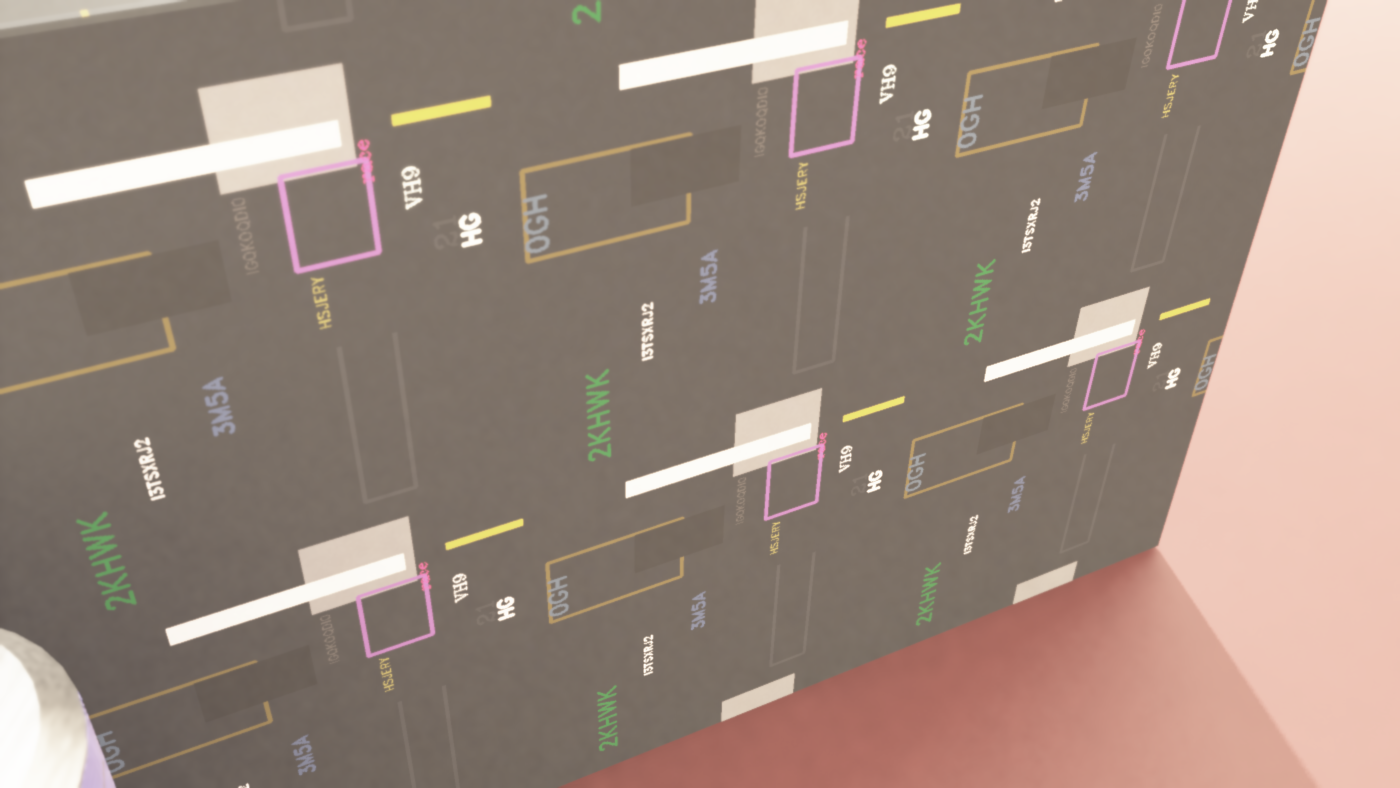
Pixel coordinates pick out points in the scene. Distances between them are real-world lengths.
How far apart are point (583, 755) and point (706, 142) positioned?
14.7cm

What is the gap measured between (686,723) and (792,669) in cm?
2.8

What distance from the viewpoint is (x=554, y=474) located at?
25.4 centimetres

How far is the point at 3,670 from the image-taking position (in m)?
0.16

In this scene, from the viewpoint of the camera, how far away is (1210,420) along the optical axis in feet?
1.38

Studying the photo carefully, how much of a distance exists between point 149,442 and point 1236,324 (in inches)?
14.31

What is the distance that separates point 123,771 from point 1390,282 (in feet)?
1.41

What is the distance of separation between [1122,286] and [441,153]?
16.3 centimetres

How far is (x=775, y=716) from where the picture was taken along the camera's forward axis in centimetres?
32.7

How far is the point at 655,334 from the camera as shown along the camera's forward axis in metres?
0.25

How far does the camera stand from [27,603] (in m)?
0.22

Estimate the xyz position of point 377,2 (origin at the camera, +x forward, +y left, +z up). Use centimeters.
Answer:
(18.8, 4.4, 5.3)

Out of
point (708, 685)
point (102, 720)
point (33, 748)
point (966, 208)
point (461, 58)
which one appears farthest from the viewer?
point (708, 685)

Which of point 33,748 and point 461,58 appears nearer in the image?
point 33,748

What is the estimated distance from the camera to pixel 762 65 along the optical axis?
0.22 metres

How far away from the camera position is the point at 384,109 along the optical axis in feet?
0.65

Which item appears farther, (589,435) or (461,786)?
(461,786)

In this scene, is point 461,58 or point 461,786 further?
point 461,786

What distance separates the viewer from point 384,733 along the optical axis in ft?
0.89

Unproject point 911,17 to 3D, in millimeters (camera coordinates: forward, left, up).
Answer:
(233, -36, 63)

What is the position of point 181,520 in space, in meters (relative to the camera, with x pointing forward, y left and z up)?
(0.221, 0.083, -0.020)

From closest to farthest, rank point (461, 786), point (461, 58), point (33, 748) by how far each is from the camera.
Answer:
point (33, 748) → point (461, 58) → point (461, 786)

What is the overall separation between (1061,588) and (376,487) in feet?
0.65
